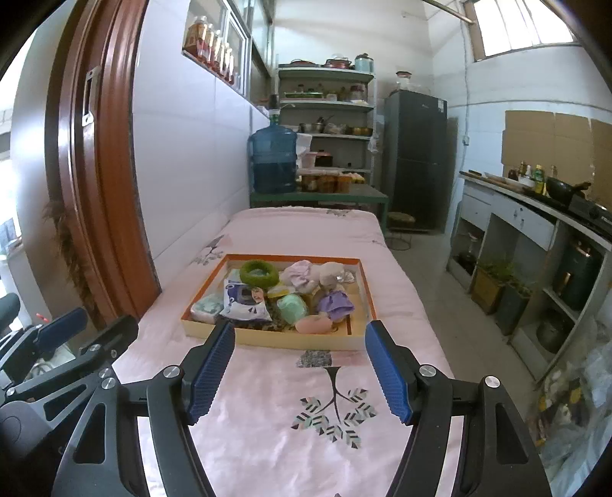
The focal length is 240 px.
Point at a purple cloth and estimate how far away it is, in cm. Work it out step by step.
Pixel: (336, 302)
Edge pixels: (326, 294), (342, 318)
Apparent size = sqrt((342 - 326)**2 + (318 - 294)**2) = 29 px
Real size ~ 4.7 cm
Depth = focal length * real size / apparent size = 240 * 4.7 / 29 = 38.9 cm
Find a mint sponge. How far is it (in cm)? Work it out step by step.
Pixel: (292, 306)
Edge pixels: (280, 316), (302, 300)
Apparent size = sqrt((302 - 280)**2 + (316 - 300)**2) = 27 px
Real size ~ 4.2 cm
Depth = focal length * real size / apparent size = 240 * 4.2 / 27 = 37.3 cm
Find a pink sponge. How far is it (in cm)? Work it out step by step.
Pixel: (313, 325)
Edge pixels: (295, 328), (332, 322)
Apparent size = sqrt((332 - 295)**2 + (328 - 322)**2) = 37 px
Real size ~ 5.3 cm
Depth = focal length * real size / apparent size = 240 * 5.3 / 37 = 34.4 cm
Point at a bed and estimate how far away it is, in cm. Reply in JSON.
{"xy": [306, 229], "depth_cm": 75.3}
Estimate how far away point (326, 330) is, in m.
0.316
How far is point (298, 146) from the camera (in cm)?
156.6
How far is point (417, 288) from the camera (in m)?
1.408
